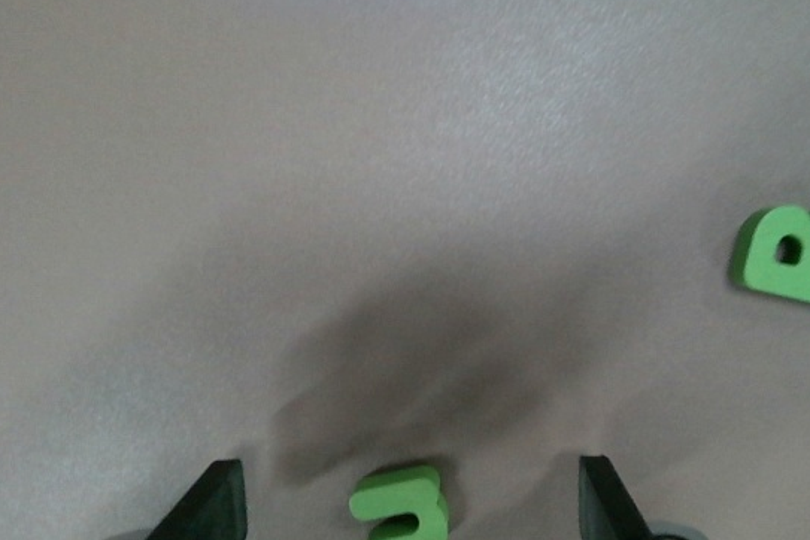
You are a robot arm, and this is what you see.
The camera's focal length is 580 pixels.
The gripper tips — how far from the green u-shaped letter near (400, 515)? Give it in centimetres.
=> 1.3
